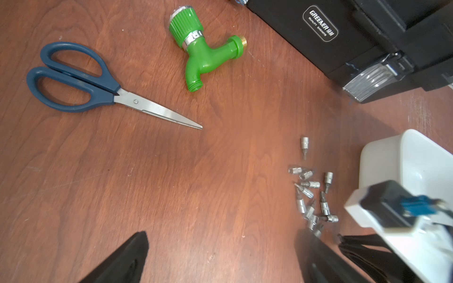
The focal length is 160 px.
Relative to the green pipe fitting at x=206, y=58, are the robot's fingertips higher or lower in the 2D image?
Lower

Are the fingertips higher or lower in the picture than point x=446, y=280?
Higher

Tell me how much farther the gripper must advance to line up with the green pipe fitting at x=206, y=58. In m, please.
0.159 m

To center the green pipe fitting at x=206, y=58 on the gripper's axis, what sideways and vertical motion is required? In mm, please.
Left 20 mm; up 90 mm

